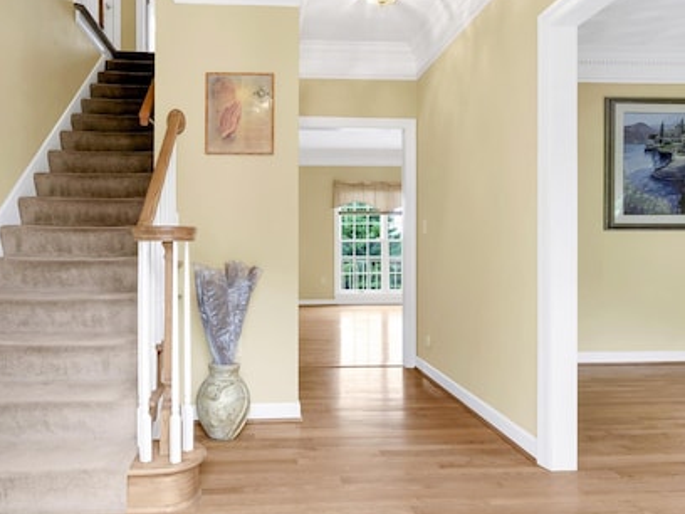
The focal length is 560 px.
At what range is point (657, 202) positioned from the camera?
5.09m

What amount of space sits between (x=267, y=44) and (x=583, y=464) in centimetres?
282

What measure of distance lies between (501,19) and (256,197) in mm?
1694

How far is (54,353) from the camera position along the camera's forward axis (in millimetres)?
2556

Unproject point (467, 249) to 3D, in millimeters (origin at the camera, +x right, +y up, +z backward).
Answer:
(806, 50, -3768)

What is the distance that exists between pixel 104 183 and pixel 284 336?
1.64 m

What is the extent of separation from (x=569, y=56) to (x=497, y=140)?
0.64m

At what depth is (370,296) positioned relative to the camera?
10267 millimetres

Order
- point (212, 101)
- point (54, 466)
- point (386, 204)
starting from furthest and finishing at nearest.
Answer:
1. point (386, 204)
2. point (212, 101)
3. point (54, 466)

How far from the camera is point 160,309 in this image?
268cm

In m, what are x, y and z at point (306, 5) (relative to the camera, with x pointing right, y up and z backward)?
(-0.26, 1.73, -3.88)

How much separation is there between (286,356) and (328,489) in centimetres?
109

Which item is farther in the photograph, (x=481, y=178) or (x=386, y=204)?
(x=386, y=204)

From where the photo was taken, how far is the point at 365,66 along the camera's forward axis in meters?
4.71

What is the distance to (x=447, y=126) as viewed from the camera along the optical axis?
4.13m

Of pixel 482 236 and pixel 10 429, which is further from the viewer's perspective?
pixel 482 236

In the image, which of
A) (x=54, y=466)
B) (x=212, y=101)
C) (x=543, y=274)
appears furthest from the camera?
(x=212, y=101)

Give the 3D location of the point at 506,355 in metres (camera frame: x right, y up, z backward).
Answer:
(0.88, -0.53, -3.16)

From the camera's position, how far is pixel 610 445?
10.1 feet

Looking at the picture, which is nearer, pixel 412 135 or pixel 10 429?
pixel 10 429

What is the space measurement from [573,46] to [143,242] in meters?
2.13

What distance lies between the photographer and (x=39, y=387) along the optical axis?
249 centimetres

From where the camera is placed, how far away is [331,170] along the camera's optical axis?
1012 centimetres
